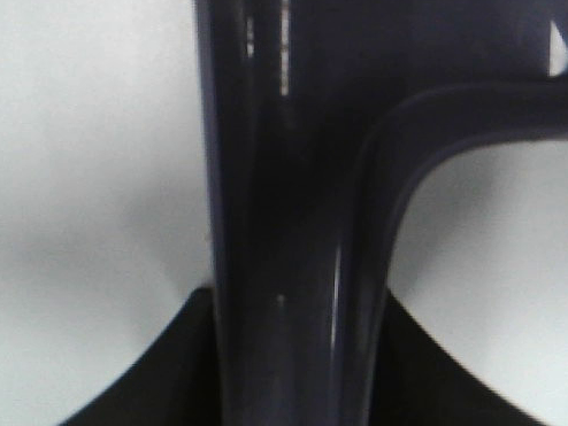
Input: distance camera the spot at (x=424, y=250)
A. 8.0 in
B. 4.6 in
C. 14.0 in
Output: B
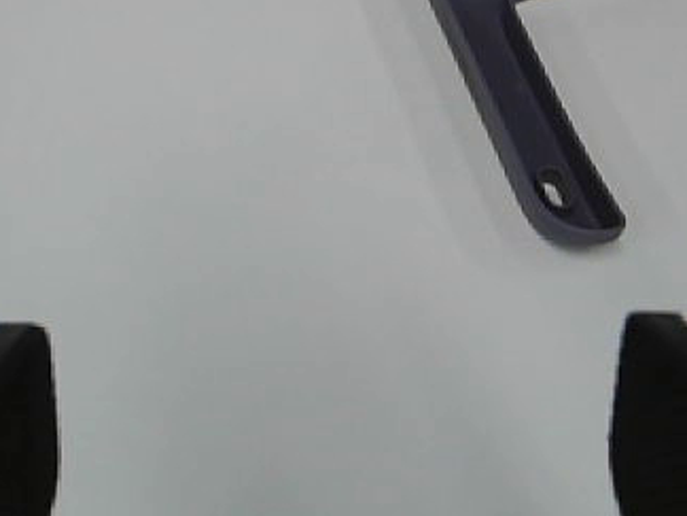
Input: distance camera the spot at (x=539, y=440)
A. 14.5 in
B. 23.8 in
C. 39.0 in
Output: A
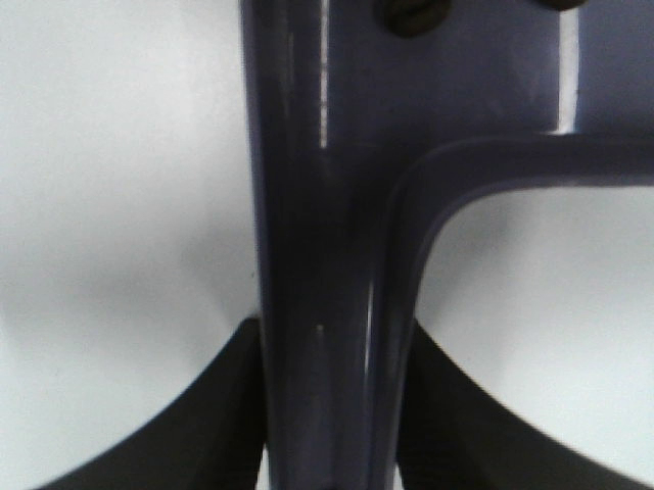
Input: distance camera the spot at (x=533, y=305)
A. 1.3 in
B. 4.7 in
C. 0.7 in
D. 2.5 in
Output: B
